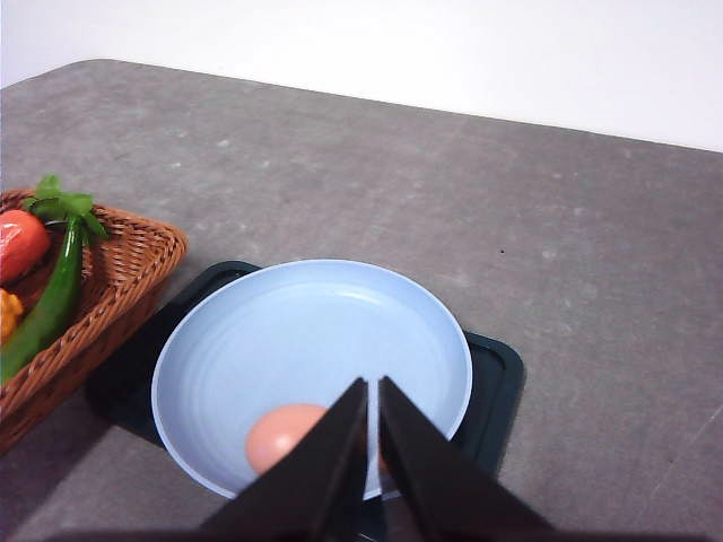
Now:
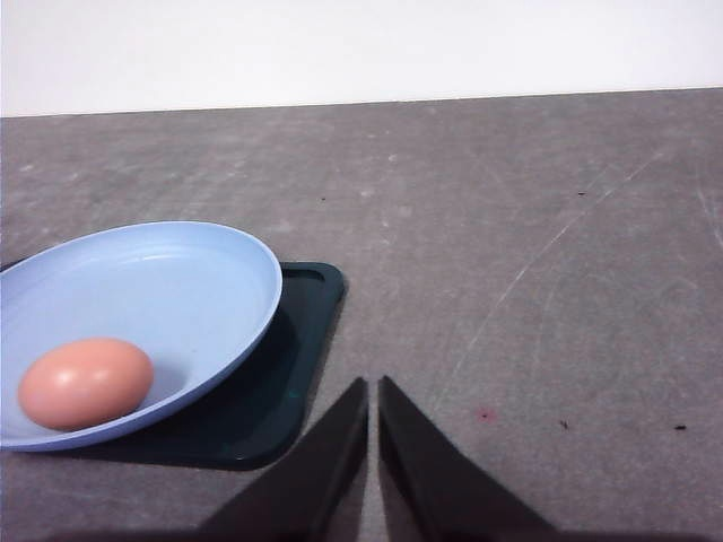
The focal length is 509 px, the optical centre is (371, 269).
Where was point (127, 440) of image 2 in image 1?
hidden
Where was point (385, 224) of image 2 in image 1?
[567, 302]
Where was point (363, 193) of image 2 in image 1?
[544, 254]
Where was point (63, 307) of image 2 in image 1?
[266, 331]
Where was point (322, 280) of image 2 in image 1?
[503, 367]
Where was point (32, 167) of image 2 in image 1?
[228, 143]
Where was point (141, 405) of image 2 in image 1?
hidden
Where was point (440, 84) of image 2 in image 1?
[642, 123]
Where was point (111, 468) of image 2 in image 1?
hidden
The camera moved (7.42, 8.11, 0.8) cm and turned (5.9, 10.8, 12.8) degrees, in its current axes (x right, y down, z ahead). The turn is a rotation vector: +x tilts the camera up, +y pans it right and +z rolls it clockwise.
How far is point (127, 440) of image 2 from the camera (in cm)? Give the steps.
Same point in image 1: hidden, so can't triangulate
Estimated depth ≈ 25.1 cm
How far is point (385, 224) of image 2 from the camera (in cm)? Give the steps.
Same point in image 1: (567, 302)
Lens distortion: small
With the camera's turn undone = (567, 302) rotated by (-5.9, -10.8, -12.8) degrees = (473, 320)
Parallax in y = 320 − 224 = 96 px
Pixels from centre = 320 − 269 = 51 px
Depth = (focal length × move down − pixels from centre × move ahead) / parallax = (509 × 8.11 − 51 × 0.8) / 96 = (4127.99 − 40.8) / 96 = 4087.19 / 96 = 42.6 cm
